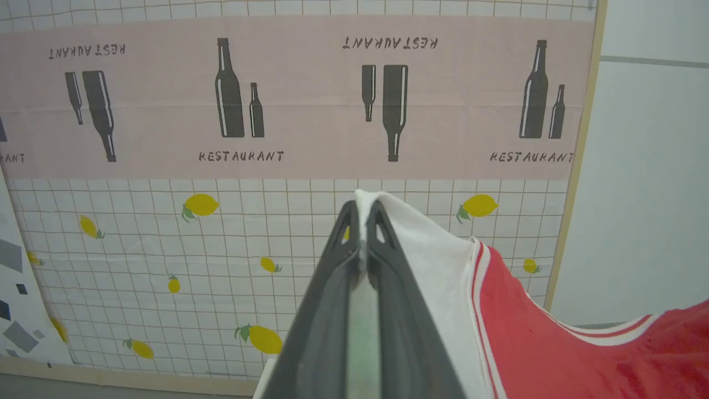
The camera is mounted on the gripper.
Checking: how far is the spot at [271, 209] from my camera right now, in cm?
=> About 57.3 centimeters.
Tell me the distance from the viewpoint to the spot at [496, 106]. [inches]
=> About 20.3 inches.
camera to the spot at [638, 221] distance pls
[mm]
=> About 766 millimeters.
